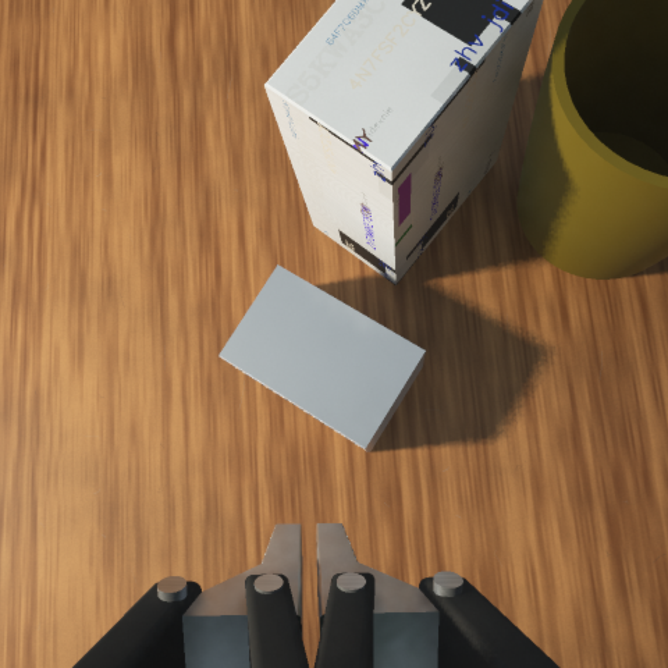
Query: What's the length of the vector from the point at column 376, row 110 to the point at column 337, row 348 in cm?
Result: About 10.8 cm
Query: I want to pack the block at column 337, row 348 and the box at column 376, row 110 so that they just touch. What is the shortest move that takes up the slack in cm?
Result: About 2.8 cm
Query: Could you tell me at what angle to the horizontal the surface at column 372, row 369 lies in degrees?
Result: About 0 degrees
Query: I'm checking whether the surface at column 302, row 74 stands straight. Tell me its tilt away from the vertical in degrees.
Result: About 90 degrees
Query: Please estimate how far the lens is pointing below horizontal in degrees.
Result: About 77 degrees
